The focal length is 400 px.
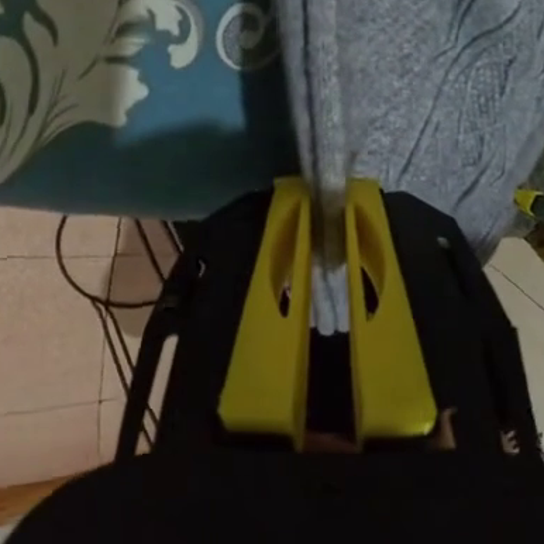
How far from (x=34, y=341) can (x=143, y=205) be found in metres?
1.217

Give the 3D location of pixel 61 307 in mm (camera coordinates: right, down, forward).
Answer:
(-660, 132, 1171)

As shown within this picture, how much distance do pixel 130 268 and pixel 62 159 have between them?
1.064 meters

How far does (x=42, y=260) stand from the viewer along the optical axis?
1030 mm

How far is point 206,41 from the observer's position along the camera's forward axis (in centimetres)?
19.6

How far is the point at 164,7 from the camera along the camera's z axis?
0.172 metres

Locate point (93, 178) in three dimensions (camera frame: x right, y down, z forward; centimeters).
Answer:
(-10.6, -5.1, 21.7)

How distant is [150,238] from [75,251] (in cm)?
22.6

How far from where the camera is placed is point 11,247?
37.48 inches

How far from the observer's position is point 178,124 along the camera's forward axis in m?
0.223

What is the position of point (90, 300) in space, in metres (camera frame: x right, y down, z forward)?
(-0.564, 0.104, 1.189)

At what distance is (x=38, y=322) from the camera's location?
1.157 meters

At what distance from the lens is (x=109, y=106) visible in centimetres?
19.2

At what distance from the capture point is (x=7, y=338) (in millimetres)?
1137

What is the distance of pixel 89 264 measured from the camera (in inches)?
44.14
